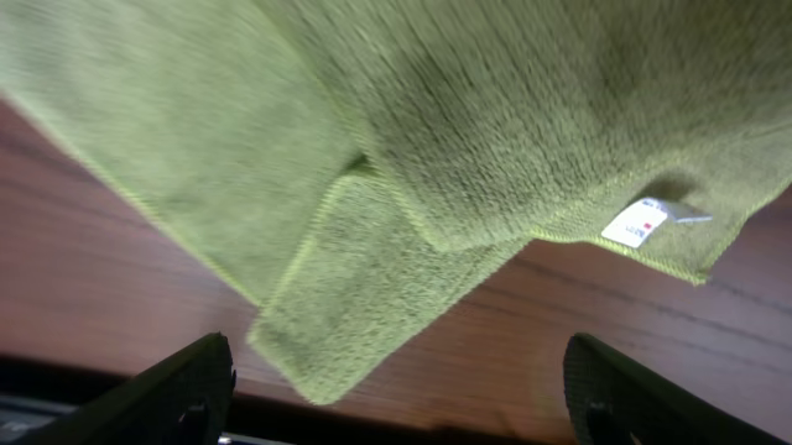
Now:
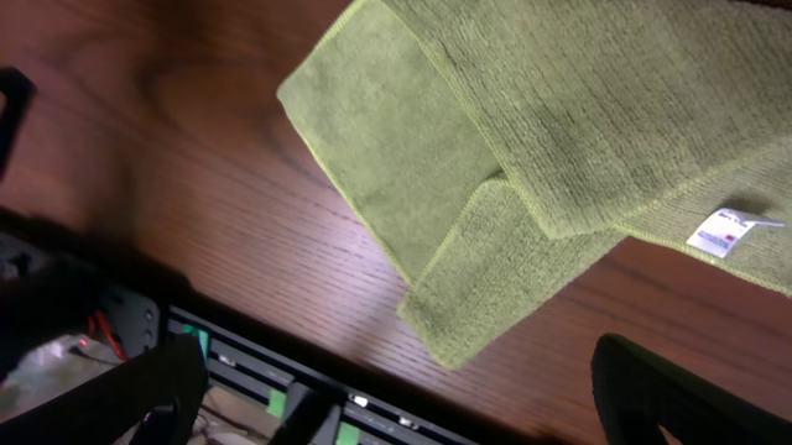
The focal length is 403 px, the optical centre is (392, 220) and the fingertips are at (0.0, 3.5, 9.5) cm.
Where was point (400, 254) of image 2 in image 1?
[237, 270]
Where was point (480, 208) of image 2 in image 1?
[342, 208]
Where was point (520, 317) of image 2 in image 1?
[407, 339]
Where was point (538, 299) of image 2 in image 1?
[428, 318]
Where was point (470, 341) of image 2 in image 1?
[347, 377]
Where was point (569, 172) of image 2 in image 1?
[467, 167]
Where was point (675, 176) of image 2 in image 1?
[605, 168]
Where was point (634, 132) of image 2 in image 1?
[557, 107]
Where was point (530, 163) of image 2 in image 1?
[409, 154]
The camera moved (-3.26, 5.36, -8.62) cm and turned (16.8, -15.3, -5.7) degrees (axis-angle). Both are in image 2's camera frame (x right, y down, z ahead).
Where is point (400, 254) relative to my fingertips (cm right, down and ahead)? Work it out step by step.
Same point in image 1: (237, 270)
Lens distortion: small
Corrected for the turn = (237, 270) rotated by (-16.8, 15.3, 5.7) degrees = (335, 380)
Shift in y = 380 − 254 = 126 px
Pixels from centre = 380 − 220 = 160 px
Depth = (focal length × move down − pixels from centre × move ahead) ÷ shift = (403 × 5.36 − 160 × (-8.62)) ÷ 126 = (2160.08 − (-1379.2)) ÷ 126 = 3539.28 ÷ 126 = 28.1 cm
Right of the camera = (x − centre x) × depth ÷ focal length = (400 − 392) × 28.1 ÷ 403 = 0.6 cm
Down from the camera = (y − centre y) × depth ÷ focal length = (254 − 220) × 28.1 ÷ 403 = 2.4 cm
Offset = (right, down, depth) − fingertips = (0.6, 2.4, 28.1) − (0.0, 3.5, 9.5) = (0.6, -1.1, 18.6) cm
Is that point where the fingertips would close? no
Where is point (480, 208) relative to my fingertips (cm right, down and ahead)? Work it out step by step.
Same point in image 1: (342, 208)
Lens distortion: small
Corrected for the turn = (342, 208) rotated by (-16.8, 15.3, 5.7) degrees = (446, 330)
Shift in y = 330 − 208 = 122 px
Pixels from centre = 330 − 220 = 110 px
Depth = (focal length × move down − pixels from centre × move ahead) ÷ shift = (403 × 5.36 − 110 × (-8.62)) ÷ 122 = (2160.08 − (-948.2)) ÷ 122 = 3108.28 ÷ 122 = 25.5 cm
Right of the camera = (x − centre x) × depth ÷ focal length = (480 − 392) × 25.5 ÷ 403 = 5.6 cm
Down from the camera = (y − centre y) × depth ÷ focal length = (208 − 220) × 25.5 ÷ 403 = -0.8 cm
Offset = (right, down, depth) − fingertips = (5.6, -0.8, 25.5) − (0.0, 3.5, 9.5) = (5.6, -4.3, 16.0) cm
Is that point where the fingertips would close? no
